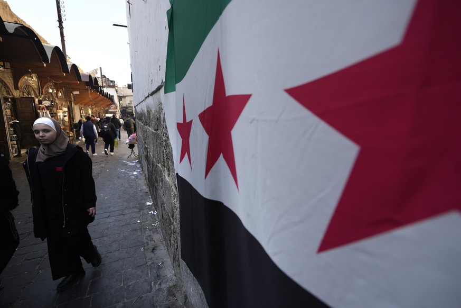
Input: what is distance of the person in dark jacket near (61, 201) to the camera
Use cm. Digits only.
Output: 207
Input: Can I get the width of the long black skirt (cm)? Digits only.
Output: 50
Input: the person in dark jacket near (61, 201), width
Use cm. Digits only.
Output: 50
